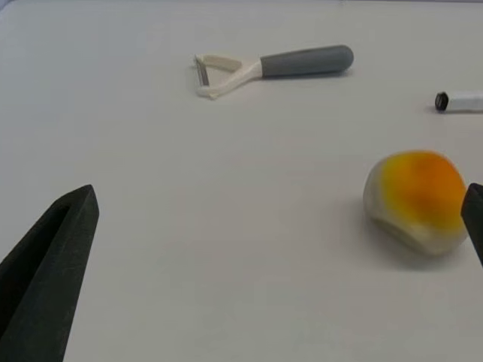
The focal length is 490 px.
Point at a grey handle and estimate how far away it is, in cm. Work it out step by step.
Location: (327, 58)
Edges: (262, 66), (353, 57)
Size in pixels = sqrt((353 - 262)^2 + (66 - 57)^2) = 91 px
True size: about 8.1 cm
Distance = focal length * true size / size in pixels = 490 * 8.1 / 91 = 43.6 cm
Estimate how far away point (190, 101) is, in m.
0.409
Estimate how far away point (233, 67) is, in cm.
43.7
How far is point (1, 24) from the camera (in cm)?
53.1
